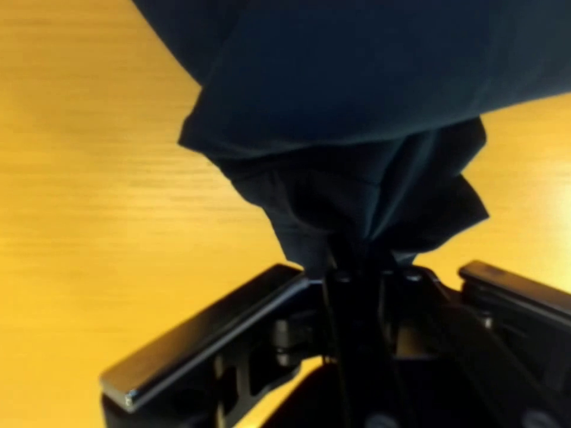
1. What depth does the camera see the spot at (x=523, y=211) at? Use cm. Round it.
It's roughly 22 centimetres from the lens.
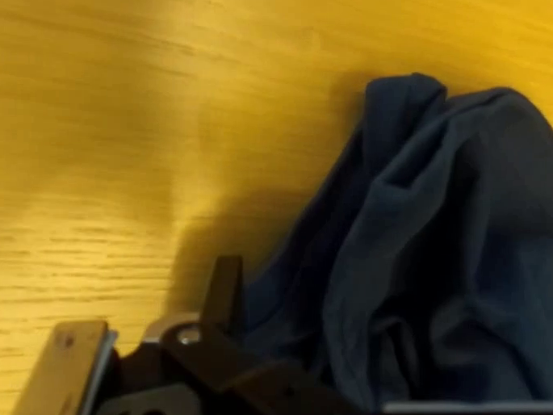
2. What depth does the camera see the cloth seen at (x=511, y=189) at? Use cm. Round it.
It's roughly 22 centimetres from the lens.
